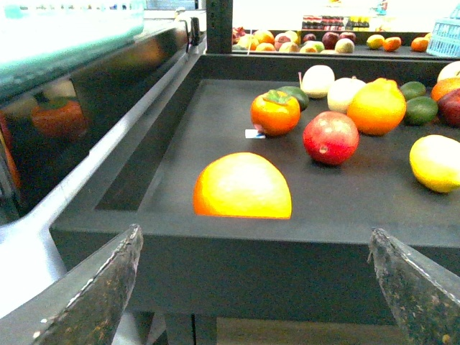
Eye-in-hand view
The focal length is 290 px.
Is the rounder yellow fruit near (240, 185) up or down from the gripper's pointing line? Down
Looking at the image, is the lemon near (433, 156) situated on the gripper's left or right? Right
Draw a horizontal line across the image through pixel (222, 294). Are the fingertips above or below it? Above
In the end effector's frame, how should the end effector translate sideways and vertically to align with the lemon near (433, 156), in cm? 25.2 centimeters to the right, then 9.0 centimeters down
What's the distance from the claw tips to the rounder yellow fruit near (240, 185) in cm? 14.4 centimeters
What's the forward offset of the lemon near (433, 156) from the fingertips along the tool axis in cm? 24.7 centimeters
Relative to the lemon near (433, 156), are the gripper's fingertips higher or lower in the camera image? Lower
